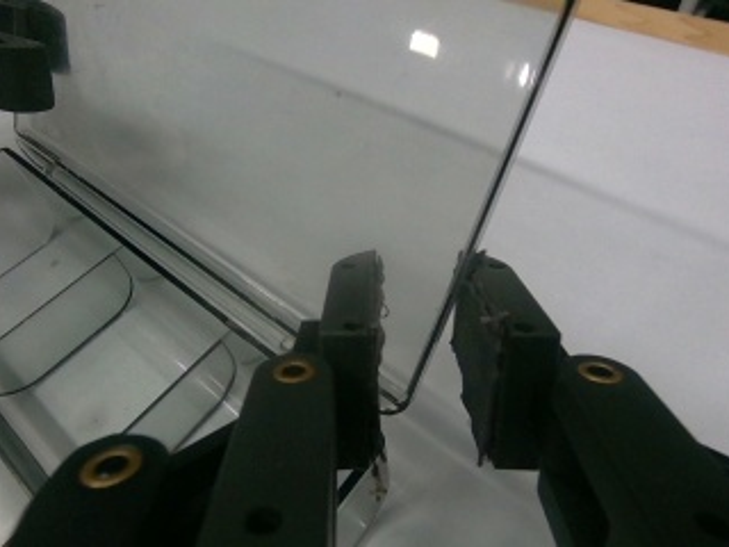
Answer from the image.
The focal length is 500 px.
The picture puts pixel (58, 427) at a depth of 6.3 inches.
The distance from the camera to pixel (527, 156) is 8.7 inches.
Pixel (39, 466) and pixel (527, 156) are 8.6 inches apart.
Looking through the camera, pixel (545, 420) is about 3.0 inches away.
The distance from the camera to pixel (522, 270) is 7.3 inches.
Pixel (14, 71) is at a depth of 6.1 inches.
